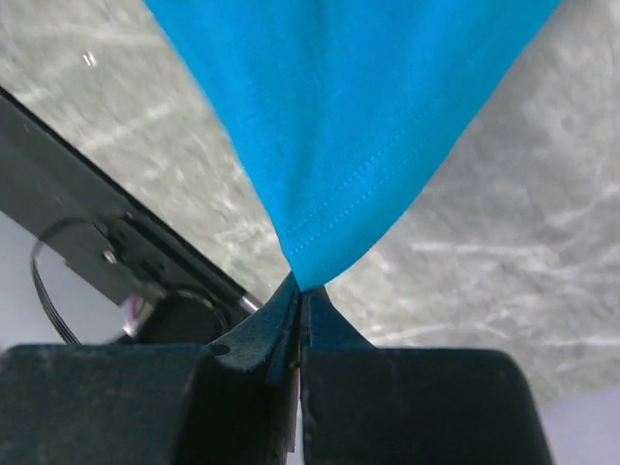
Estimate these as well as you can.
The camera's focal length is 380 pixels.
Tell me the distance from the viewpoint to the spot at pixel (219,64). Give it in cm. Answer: Approx. 21.0 cm
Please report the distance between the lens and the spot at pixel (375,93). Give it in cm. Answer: Approx. 18.1 cm
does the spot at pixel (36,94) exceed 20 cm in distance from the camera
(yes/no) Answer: Yes
